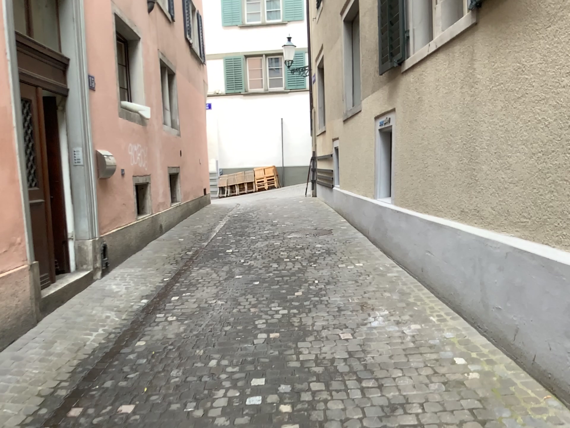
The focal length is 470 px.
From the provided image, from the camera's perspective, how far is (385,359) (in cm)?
319

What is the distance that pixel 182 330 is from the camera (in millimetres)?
3938

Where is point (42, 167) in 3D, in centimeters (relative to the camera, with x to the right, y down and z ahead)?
(-225, -44, 447)

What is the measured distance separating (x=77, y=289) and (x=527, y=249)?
13.6 ft

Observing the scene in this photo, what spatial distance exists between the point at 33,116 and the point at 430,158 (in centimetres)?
370

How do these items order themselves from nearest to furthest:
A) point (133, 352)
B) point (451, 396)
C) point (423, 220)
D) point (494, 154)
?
point (451, 396)
point (494, 154)
point (133, 352)
point (423, 220)

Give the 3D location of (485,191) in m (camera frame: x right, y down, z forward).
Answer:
(1.50, -0.16, 3.45)

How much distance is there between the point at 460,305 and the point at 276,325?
151 cm

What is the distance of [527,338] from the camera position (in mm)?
2867

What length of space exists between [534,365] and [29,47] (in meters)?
4.67

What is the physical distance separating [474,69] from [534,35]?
2.56 feet

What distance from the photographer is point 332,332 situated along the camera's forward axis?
3693 millimetres

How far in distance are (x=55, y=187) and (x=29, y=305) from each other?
55.2 inches

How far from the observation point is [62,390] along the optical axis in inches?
118

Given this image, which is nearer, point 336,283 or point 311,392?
point 311,392

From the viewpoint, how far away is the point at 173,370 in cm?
322

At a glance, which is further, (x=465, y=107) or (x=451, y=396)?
(x=465, y=107)

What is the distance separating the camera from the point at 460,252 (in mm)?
3832

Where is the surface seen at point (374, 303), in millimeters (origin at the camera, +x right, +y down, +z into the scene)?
(854, 809, 4297)

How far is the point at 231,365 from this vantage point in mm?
3234

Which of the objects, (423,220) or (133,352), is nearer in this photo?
(133,352)

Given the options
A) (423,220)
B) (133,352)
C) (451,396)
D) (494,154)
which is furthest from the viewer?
(423,220)

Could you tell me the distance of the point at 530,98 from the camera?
112 inches
